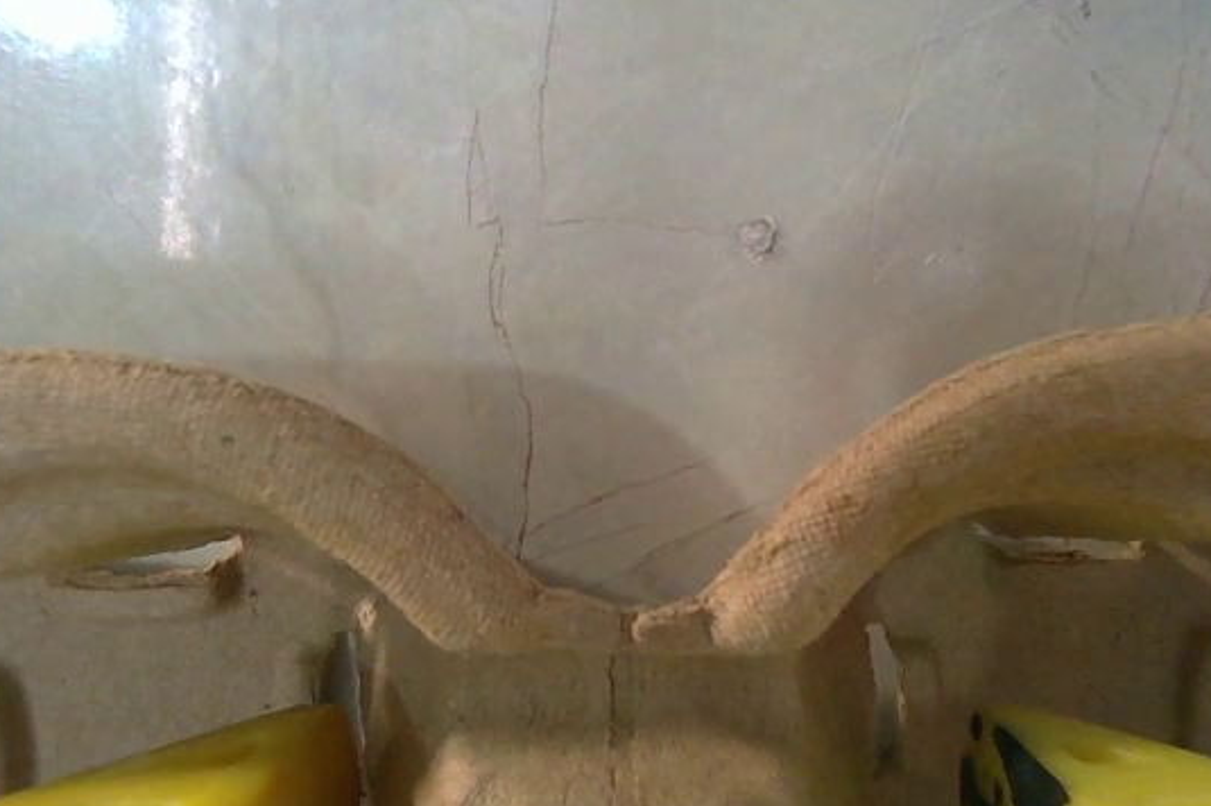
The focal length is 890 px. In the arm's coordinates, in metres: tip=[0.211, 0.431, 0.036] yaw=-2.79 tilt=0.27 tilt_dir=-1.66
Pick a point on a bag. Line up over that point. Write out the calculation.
Bag: pixel (607, 777)
Going straight down, the gripper lands at: (660, 753)
Offset right in the image ≈ -0.007 m
Offset up in the image ≈ 0.011 m (measured parallel to the ground, though from here the point appears below the landing spot)
Image right, in the arm's axes = (cos(yaw), sin(yaw)) = (cos(-2.79), sin(-2.79)) = (-0.939, -0.344)
Image up, in the arm's axes = (-sin(yaw), cos(yaw)) = (0.344, -0.939)
Move = offset right × image right + offset up × image up = -0.007 × (-0.939, -0.344) + 0.011 × (0.344, -0.939) = (0.010, -0.008) m
New position = tip + move = (0.211, 0.431) + (0.010, -0.008) = (0.221, 0.423) m
Distance to move = √(0.010² + (-0.008)²) = 0.013 m
Lined up to begin with (within 0.02 m)? 0.013 < 0.02, so yes
